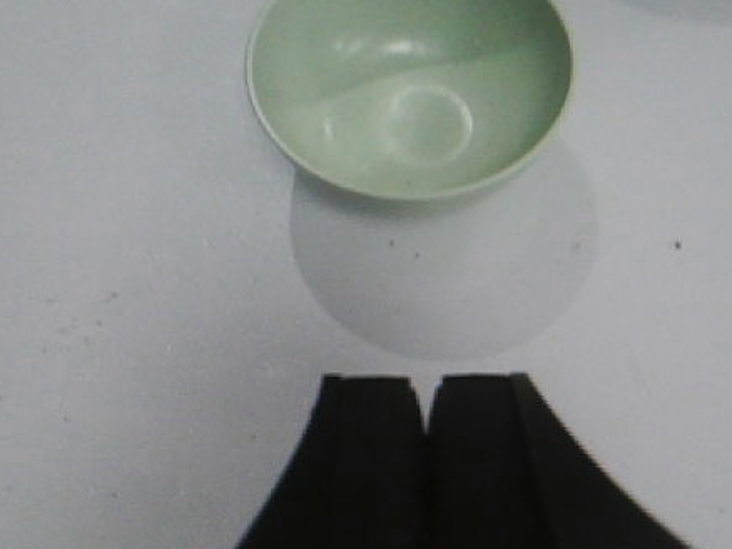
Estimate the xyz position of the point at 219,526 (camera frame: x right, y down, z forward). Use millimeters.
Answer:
(-54, 94, 321)

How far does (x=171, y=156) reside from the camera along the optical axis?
38.3 cm

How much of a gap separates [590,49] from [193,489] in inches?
10.84

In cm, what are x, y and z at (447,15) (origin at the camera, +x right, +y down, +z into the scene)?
(3.9, -12.5, 38.9)

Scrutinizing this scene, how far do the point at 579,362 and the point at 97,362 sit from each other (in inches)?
7.74

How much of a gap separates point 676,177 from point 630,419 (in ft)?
0.383

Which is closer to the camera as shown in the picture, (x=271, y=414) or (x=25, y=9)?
(x=271, y=414)

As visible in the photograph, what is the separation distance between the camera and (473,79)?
1.296 feet

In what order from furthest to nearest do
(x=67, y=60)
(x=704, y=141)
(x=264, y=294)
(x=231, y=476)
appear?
(x=67, y=60) > (x=704, y=141) > (x=264, y=294) > (x=231, y=476)

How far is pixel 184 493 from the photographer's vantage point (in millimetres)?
326

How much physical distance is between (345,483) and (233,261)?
10.98 inches

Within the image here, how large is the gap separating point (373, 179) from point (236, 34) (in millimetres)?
109

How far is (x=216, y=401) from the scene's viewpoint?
33.9 cm

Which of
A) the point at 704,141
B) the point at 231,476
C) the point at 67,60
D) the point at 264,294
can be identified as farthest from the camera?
the point at 67,60

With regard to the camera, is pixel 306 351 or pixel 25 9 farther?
pixel 25 9

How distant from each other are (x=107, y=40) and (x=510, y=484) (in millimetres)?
377

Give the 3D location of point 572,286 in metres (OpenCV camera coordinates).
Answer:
(0.089, 0.005, 0.353)

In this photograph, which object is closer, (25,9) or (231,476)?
(231,476)

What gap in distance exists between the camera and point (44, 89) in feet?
1.308

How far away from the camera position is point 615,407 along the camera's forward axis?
33.1 cm

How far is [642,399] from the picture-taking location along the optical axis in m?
0.332

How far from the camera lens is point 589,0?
0.415m

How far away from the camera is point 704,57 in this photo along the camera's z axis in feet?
1.302
